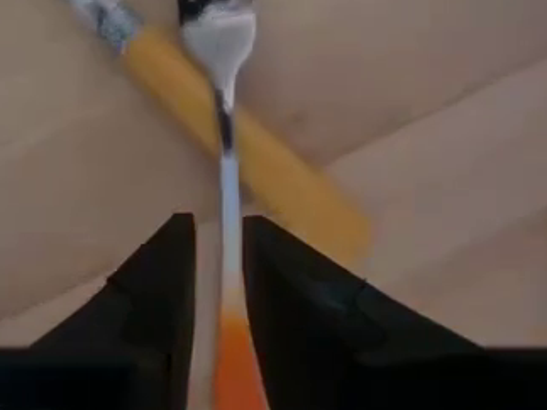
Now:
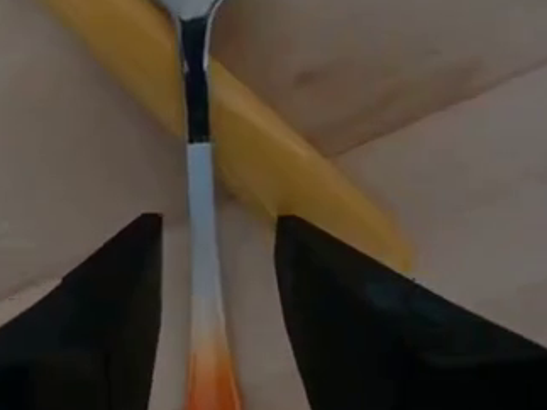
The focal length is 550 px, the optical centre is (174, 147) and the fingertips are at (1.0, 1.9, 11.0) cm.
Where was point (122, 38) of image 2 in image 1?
[185, 93]
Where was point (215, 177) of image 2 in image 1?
[240, 183]
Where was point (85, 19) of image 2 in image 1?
[162, 82]
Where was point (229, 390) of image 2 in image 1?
[247, 340]
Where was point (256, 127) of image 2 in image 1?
[266, 151]
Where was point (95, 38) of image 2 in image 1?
[167, 94]
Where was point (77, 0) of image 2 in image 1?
[157, 71]
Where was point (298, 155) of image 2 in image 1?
[294, 169]
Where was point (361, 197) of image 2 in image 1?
[339, 193]
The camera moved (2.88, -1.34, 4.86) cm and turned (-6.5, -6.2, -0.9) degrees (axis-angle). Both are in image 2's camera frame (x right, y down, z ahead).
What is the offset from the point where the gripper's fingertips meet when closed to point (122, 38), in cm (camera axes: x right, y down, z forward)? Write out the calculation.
Same point in image 1: (185, 93)
Lens distortion: small
Corrected for the turn = (185, 93) rotated by (6.5, 6.2, 0.9) degrees = (247, 29)
Disparity in x = 247 − 122 = 125 px
Pixels from centre = 247 − 174 = 73 px
Depth = (focal length × move right − pixels from centre × move ahead) / disparity = (550 × 2.88 − 73 × 4.86) / 125 = (1584 − 354.78) / 125 = 1229.22 / 125 = 9.8 cm
Right of the camera = (x − centre x) × depth / focal length = (122 − 174) × 9.8 / 550 = -0.9 cm
Down from the camera = (y − centre y) × depth / focal length = (38 − 147) × 9.8 / 550 = -1.9 cm
From the fingertips = (right, down, depth) − fingertips = (-0.9, -1.9, 9.8) − (1.0, 1.9, 11.0) = (-1.9, -3.8, -1.2) cm
Between the fingers? no
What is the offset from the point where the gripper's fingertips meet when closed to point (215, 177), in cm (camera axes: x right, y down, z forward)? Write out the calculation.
Same point in image 1: (240, 183)
Lens distortion: small
Corrected for the turn = (240, 183) rotated by (6.5, 6.2, 0.9) degrees = (301, 122)
Disparity in x = 301 − 215 = 86 px
Pixels from centre = 301 − 174 = 127 px
Depth = (focal length × move right − pixels from centre × move ahead) / disparity = (550 × 2.88 − 127 × 4.86) / 86 = (1584 − 617.22) / 86 = 966.78 / 86 = 11.2 cm
Right of the camera = (x − centre x) × depth / focal length = (215 − 174) × 11.2 / 550 = 0.8 cm
Down from the camera = (y − centre y) × depth / focal length = (177 − 147) × 11.2 / 550 = 0.6 cm
From the fingertips = (right, down, depth) − fingertips = (0.8, 0.6, 11.2) − (1.0, 1.9, 11.0) = (-0.2, -1.3, 0.2) cm
Between the fingers? maybe
